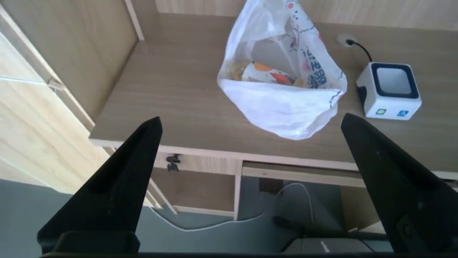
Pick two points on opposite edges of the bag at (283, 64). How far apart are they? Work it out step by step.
Real size ≈ 19.2 cm
Edges: (232, 100), (320, 40)
Apparent size = √((320 − 232)² + (100 − 40)²) = 107 px
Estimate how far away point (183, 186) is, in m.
1.021
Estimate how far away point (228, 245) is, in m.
0.996
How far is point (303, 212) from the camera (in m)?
1.060
